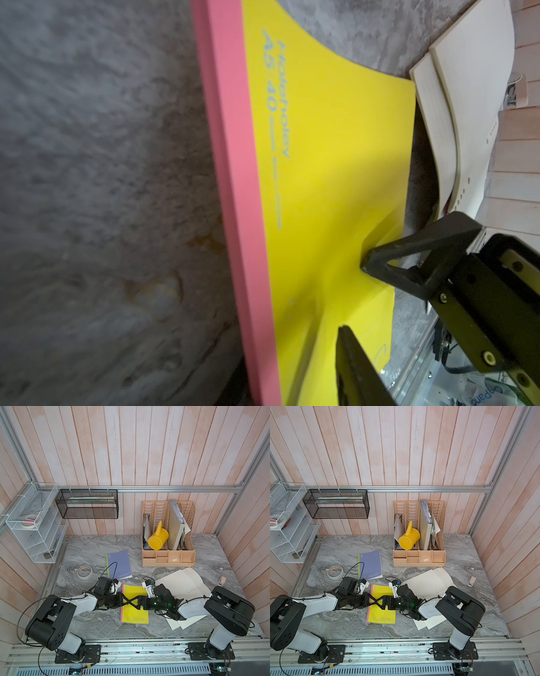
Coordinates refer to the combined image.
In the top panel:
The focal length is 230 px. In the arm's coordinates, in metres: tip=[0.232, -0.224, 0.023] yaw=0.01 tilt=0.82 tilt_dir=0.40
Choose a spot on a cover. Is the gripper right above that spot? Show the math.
Cover: at (321, 159)
Spot straight below the gripper: (296, 331)
Error right in the image ≈ 0.017 m
Error up in the image ≈ 0.068 m
Image right, in the arm's axes = (cos(yaw), sin(yaw)) = (cos(0.01), sin(0.01)) = (1.000, 0.010)
Image up, in the arm's axes = (-sin(yaw), cos(yaw)) = (-0.010, 1.000)
Move = error right × image right + error up × image up = 0.017 × (1.000, 0.010) + 0.068 × (-0.010, 1.000) = (0.016, 0.068) m
Target = tip + move = (0.232, -0.224) + (0.016, 0.068) = (0.248, -0.156) m
Length of the move = √(0.016² + 0.068²) = 0.070 m
Lined up (within 0.02 m)? 0.070 ≥ 0.02, so no
